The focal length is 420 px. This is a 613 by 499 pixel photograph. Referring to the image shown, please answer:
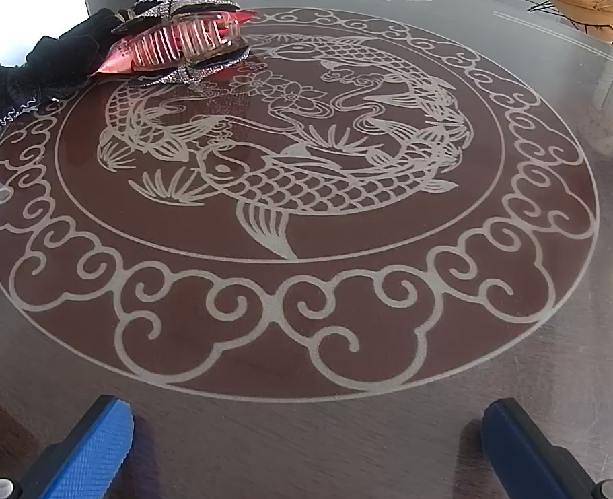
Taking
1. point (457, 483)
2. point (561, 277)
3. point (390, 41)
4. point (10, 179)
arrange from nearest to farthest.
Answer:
point (457, 483)
point (561, 277)
point (10, 179)
point (390, 41)

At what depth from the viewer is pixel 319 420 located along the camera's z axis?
110mm

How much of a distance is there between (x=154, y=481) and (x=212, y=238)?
0.089 meters

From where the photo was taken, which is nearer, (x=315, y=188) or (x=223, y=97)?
(x=315, y=188)

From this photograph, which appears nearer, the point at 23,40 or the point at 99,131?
the point at 99,131

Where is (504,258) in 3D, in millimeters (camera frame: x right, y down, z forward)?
(77, 2, 149)

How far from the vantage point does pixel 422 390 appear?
0.116 m

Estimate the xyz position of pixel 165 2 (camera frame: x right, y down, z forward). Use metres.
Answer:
(-0.080, -0.145, 0.199)

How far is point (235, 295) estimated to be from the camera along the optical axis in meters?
0.137

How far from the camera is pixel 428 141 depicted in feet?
0.637

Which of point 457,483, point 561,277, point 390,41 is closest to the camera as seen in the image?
point 457,483

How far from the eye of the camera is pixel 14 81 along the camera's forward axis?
0.199 metres

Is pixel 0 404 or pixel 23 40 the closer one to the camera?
pixel 0 404

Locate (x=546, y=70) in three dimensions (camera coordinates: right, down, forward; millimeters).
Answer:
(194, -150, 274)

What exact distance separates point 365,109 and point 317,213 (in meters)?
0.084

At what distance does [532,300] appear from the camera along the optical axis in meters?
0.136

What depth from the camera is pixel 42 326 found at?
0.128 m

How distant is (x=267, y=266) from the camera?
14.5 cm

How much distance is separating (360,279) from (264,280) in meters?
0.033

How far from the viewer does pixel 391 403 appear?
0.372 ft

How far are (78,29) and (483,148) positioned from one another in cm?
28.3

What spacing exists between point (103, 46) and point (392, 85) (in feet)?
0.635

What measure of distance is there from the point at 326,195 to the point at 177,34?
5.38 inches
